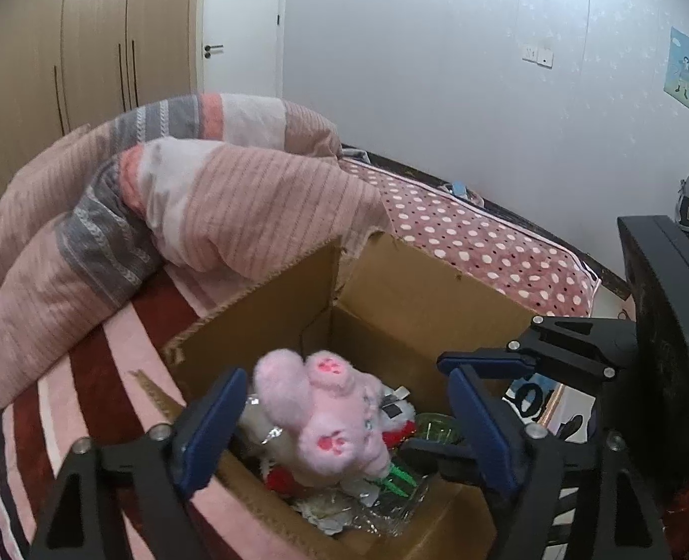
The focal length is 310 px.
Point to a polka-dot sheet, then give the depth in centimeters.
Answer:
(481, 243), 51.4 centimeters

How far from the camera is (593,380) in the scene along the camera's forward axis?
4.62 inches

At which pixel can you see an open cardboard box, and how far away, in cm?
[415,308], 21.2 cm

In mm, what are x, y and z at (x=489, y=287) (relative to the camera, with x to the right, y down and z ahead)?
(96, 5, 189)

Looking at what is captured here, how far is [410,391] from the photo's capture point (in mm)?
237

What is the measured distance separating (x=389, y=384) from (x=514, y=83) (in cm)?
177.8

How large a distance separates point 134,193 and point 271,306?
32.6 centimetres

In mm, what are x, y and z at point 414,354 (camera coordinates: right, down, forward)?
(51, 54, 218)

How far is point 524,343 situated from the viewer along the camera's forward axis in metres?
0.157

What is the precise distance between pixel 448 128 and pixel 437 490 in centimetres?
196.8

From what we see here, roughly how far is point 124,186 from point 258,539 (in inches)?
17.56

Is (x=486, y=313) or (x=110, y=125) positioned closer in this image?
(x=486, y=313)

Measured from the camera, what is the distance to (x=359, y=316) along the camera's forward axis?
0.765ft

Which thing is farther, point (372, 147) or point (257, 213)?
point (372, 147)

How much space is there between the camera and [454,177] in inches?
72.79

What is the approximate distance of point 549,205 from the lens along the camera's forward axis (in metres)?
1.474

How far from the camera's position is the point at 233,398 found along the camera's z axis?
0.316 ft

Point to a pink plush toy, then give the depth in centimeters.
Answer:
[323, 416], 14.8 centimeters

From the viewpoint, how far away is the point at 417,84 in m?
1.651

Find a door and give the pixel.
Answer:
[242,22]

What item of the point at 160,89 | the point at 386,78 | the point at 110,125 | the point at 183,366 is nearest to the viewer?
the point at 183,366
